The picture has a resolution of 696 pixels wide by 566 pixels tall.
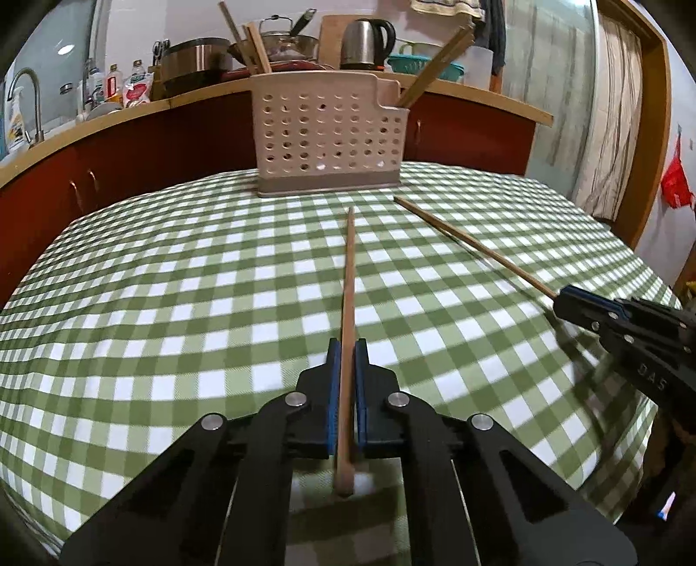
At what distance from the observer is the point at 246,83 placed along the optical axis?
20.98 inches

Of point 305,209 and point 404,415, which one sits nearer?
point 404,415

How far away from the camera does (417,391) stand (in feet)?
0.382

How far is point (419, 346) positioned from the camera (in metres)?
0.136

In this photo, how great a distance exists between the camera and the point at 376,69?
2.107 feet

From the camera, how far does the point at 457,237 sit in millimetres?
228

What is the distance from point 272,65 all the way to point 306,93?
1.990 feet

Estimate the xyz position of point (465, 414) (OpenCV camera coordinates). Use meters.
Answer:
(0.054, 0.062, 0.105)

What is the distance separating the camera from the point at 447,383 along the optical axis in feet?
0.391

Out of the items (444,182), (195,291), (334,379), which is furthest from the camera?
(444,182)

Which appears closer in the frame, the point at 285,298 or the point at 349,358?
the point at 349,358

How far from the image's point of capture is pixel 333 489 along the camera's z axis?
0.264ft

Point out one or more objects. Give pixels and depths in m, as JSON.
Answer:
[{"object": "bin", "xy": [329, 131], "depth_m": 0.259}, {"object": "stick", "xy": [348, 279], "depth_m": 0.171}, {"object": "checked cloth", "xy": [174, 283], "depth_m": 0.169}]

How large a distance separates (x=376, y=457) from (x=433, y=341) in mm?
84

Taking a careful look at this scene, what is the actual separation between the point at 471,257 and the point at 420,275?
0.059 metres

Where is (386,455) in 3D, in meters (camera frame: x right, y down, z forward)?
(0.011, 0.051, 0.066)

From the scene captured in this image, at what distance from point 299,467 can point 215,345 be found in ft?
0.257

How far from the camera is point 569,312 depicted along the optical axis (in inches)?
5.26
